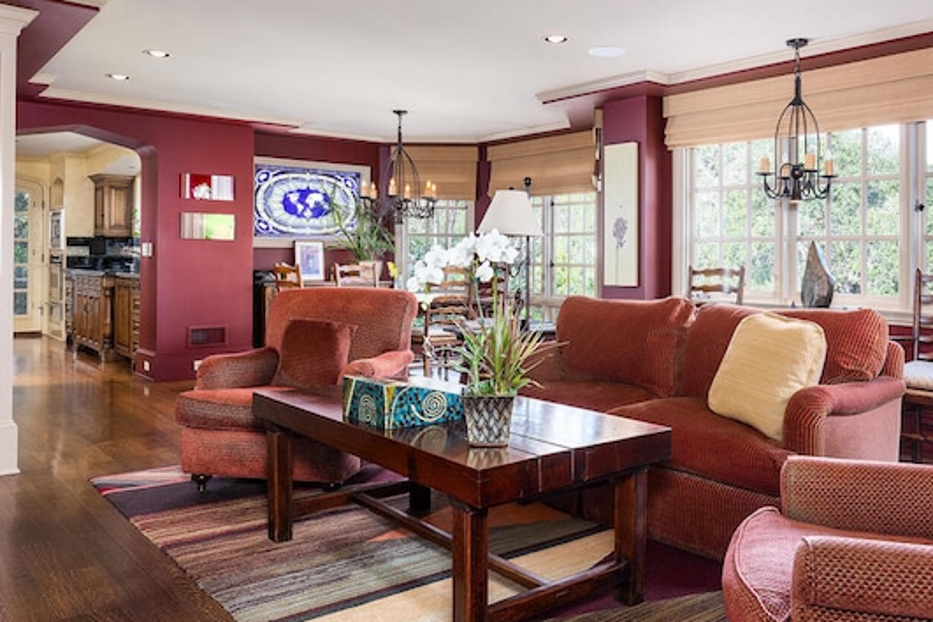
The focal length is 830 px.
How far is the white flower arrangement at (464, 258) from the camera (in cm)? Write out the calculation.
Edge pixels: (407, 279), (519, 258)
Real span ~ 31.3 cm
Apparent span = sqrt((519 - 407)**2 + (279 - 258)**2) = 114 px
Distance from the camera = focal length * real span / apparent span = 830 * 31.3 / 114 = 227.9 cm
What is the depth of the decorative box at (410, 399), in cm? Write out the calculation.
Edge pixels: (342, 401), (464, 411)
Real span ~ 37.9 cm
Apparent span = sqrt((464 - 342)**2 + (411 - 401)**2) = 122 px
Distance from the camera = focal length * real span / apparent span = 830 * 37.9 / 122 = 257.8 cm
